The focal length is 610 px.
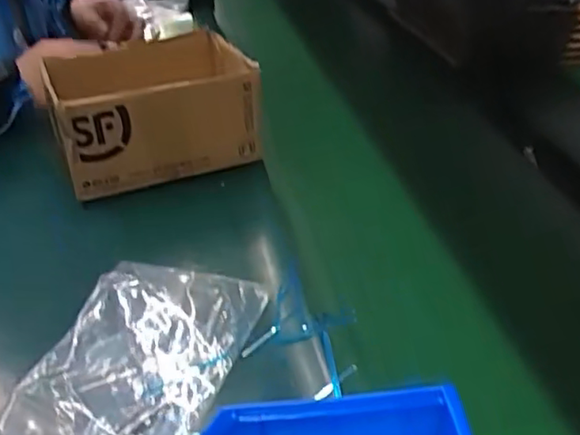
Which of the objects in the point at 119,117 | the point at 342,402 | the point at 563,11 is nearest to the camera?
the point at 342,402

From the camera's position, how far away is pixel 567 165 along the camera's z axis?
632 mm

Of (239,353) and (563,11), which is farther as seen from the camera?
(563,11)

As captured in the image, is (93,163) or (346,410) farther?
(93,163)

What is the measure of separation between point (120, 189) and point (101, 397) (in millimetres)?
254

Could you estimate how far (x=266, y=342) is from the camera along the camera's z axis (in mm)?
426

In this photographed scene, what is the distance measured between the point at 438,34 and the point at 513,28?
15.6 centimetres

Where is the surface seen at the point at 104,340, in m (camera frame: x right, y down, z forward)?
(-0.128, 0.085, 0.414)

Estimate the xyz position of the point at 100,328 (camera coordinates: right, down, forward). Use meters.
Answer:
(-0.132, 0.078, 0.419)

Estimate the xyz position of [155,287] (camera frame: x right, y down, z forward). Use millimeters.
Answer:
(-107, 56, 478)

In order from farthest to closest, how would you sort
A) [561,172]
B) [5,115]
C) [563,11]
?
[563,11] → [5,115] → [561,172]

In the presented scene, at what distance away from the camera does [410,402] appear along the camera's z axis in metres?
0.303

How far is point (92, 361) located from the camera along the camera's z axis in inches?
15.99

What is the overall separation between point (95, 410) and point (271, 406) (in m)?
0.144

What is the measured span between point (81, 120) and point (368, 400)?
371 millimetres

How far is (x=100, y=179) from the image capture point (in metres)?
0.574

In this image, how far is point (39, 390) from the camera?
0.394 m

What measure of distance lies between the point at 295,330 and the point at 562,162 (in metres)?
0.367

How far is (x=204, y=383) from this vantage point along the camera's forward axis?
0.386 m

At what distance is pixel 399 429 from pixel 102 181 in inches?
15.02

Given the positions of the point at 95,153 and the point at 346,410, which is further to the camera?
the point at 95,153

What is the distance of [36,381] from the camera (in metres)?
0.396

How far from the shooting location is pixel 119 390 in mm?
394
